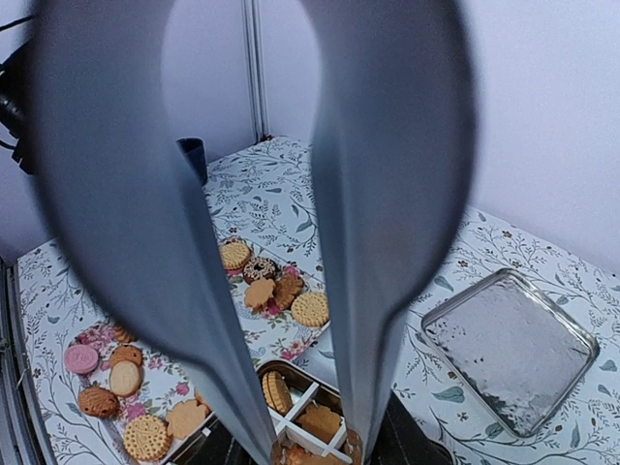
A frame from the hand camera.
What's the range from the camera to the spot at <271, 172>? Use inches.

~26 inches

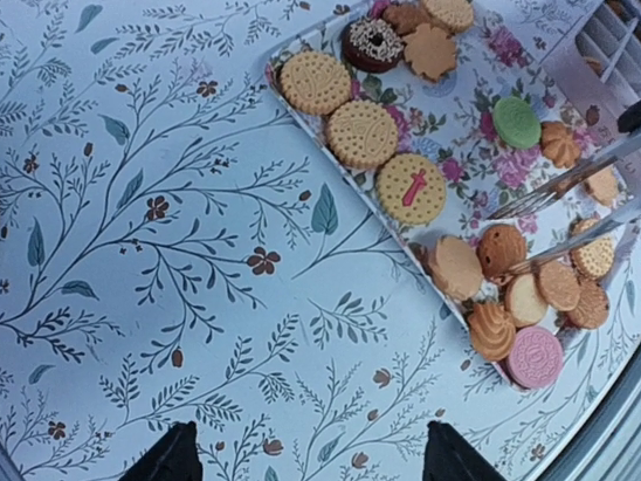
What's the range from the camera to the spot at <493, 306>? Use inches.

~9 inches

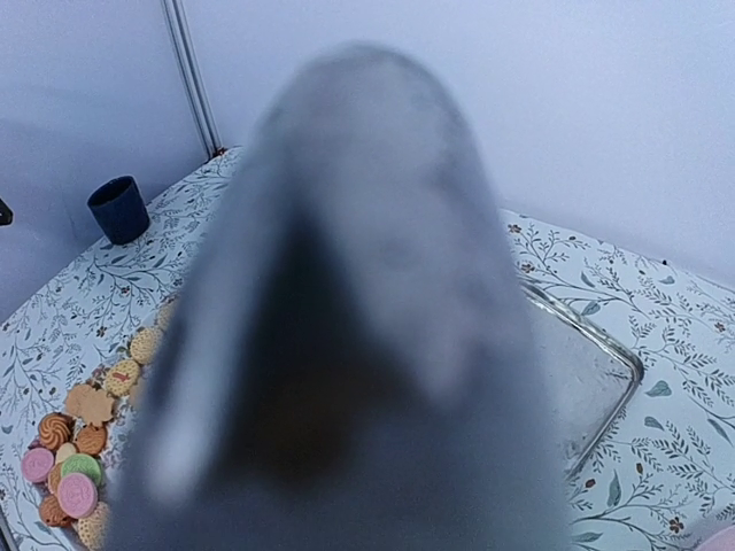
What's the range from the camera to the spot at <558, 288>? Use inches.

~16 inches

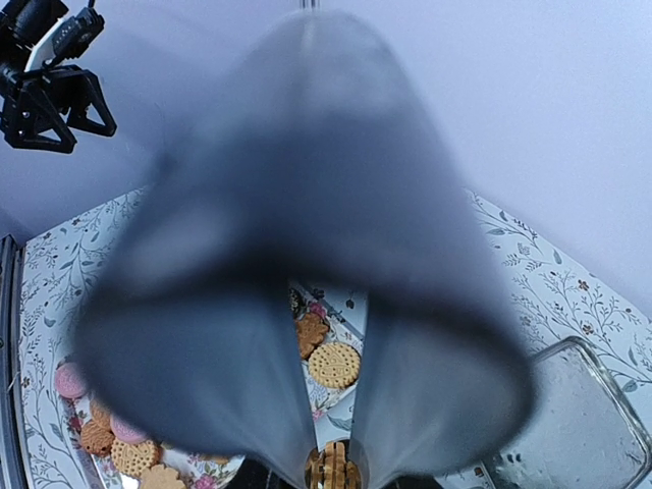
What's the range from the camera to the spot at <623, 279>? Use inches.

~14 inches

